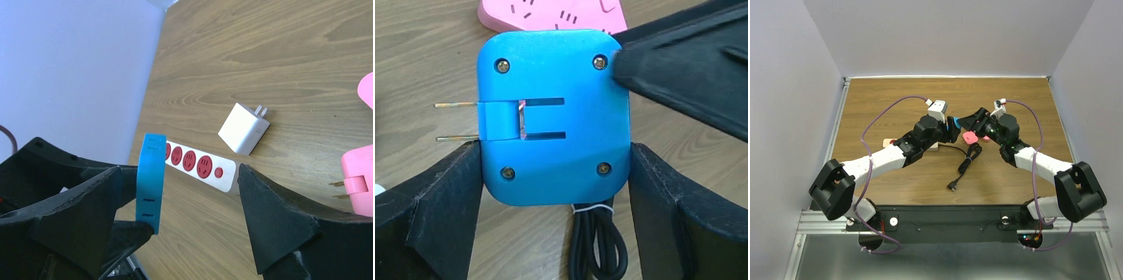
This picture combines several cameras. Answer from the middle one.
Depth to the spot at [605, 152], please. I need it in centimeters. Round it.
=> 14 centimetres.
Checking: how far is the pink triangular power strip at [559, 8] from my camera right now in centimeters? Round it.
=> 33 centimetres.
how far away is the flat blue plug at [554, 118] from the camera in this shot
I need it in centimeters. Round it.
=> 13 centimetres.
